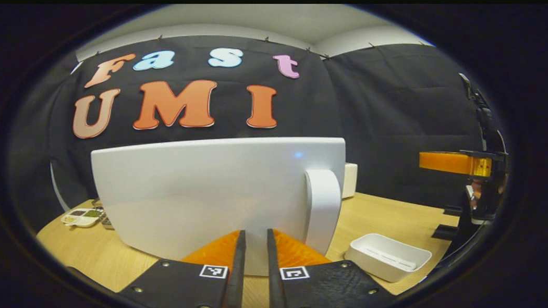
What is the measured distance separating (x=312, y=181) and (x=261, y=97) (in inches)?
33.14

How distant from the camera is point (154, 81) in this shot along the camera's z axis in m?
0.608

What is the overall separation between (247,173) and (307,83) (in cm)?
115.6

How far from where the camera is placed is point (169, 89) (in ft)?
2.104

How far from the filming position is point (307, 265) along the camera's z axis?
76 mm

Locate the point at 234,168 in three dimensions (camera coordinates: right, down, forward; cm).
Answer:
(-3.2, 1.4, 13.5)

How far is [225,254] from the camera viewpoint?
88 mm

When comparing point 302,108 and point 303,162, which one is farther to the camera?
point 302,108

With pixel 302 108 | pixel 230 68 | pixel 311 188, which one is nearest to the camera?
pixel 311 188

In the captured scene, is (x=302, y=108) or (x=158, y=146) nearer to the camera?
(x=158, y=146)

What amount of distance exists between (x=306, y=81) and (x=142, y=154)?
1187mm

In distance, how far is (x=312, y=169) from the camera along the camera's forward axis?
140 millimetres

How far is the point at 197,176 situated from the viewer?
134 millimetres

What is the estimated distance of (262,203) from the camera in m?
0.139

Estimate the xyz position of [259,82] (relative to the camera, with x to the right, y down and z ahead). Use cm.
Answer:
(-7.0, -48.2, 89.6)

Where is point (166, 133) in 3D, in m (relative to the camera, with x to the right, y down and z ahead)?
(-0.477, -0.115, 0.634)

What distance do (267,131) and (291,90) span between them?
38.0cm

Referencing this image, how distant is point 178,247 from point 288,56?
1381mm

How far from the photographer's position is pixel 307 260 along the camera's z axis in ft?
0.267

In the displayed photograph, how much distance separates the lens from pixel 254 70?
0.901 meters

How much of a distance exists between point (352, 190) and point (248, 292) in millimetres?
486

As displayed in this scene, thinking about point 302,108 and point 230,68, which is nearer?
point 230,68

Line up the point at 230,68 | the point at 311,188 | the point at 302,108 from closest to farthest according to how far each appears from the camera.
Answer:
the point at 311,188, the point at 230,68, the point at 302,108
